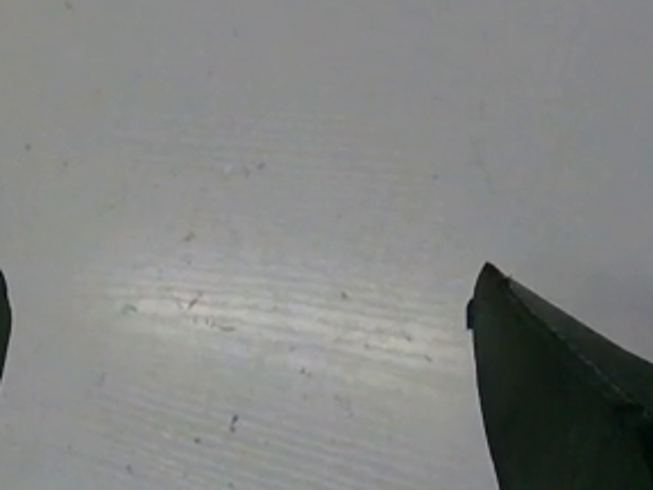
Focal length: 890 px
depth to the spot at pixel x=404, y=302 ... 329 millimeters.
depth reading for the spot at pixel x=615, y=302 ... 305 millimeters.
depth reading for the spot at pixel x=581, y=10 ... 337 millimeters.
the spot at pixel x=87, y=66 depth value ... 413 millimeters.
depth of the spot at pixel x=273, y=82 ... 375 millimeters.
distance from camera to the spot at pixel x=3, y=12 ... 442 millimeters.
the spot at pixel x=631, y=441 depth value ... 86 millimeters.
